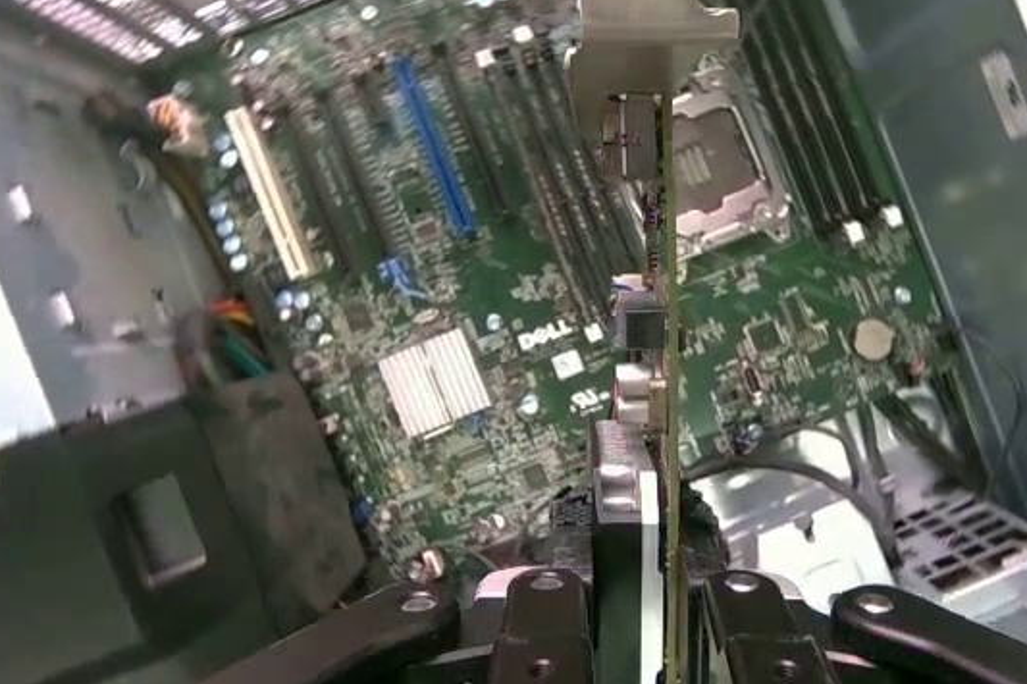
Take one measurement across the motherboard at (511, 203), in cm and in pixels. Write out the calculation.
True span ≈ 31.4 cm
Edges: (251, 304), (850, 73)
Span in the image = √((850 - 251)² + (304 - 73)²) = 642 px
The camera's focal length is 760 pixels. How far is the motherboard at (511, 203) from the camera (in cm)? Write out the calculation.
Distance from the camera = focal length × true span / span in the image = 760 × 31.4 / 642 = 37.2 cm
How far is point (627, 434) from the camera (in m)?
0.154
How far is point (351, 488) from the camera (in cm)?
37.3
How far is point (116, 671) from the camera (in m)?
0.232
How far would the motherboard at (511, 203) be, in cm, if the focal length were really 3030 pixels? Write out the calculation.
Distance from the camera = focal length × true span / span in the image = 3030 × 31.4 / 642 = 148.2 cm
